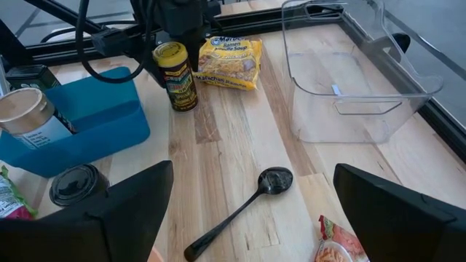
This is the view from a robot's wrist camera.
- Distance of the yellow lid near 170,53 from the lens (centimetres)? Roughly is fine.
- It's roughly 34 cm from the lens.
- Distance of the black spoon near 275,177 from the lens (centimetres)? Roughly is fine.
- It's roughly 32 cm from the lens.
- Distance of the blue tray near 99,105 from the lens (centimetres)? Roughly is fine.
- It's roughly 43 cm from the lens.
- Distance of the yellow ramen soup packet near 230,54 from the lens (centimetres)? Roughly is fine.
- It's roughly 44 cm from the lens.
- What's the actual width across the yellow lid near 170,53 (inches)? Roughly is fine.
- Around 2 in, I'd say.
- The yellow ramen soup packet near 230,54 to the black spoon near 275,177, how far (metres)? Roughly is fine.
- About 0.25 m apart.
